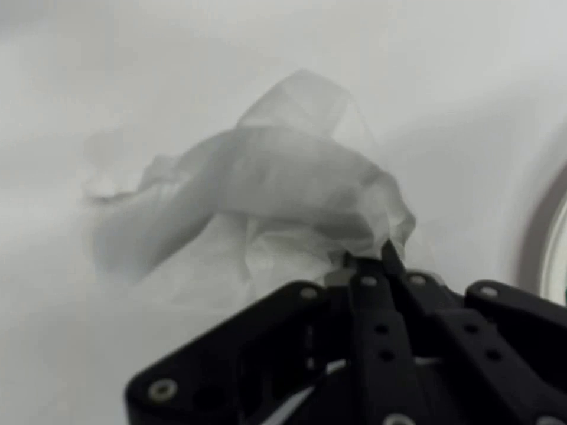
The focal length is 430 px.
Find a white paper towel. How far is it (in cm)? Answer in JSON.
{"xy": [238, 217], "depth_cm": 16.5}
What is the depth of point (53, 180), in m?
0.15
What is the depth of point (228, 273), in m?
0.17
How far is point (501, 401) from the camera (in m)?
0.07
